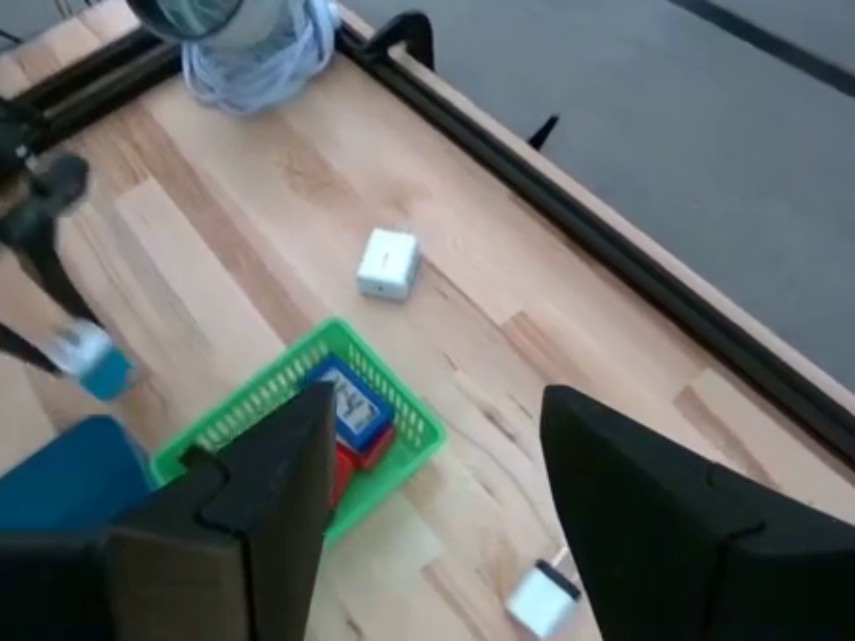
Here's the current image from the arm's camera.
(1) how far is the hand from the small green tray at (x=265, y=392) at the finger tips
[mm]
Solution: 315
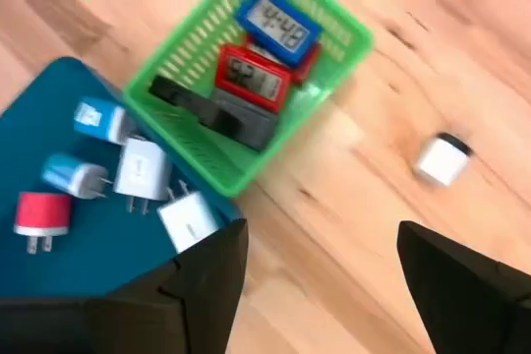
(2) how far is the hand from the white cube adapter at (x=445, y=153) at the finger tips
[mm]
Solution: 177
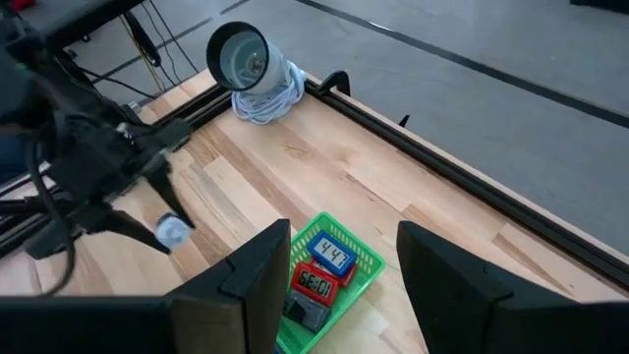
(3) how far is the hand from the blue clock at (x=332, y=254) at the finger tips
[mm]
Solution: 332
